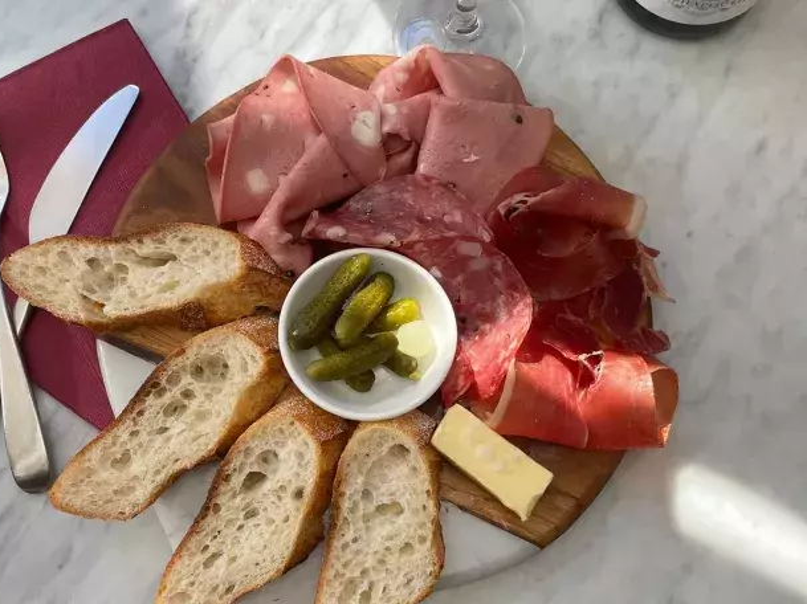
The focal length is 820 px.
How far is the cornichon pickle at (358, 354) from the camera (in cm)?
32.8
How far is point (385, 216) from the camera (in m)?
0.345
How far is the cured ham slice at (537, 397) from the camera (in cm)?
33.1
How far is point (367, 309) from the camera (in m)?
0.332
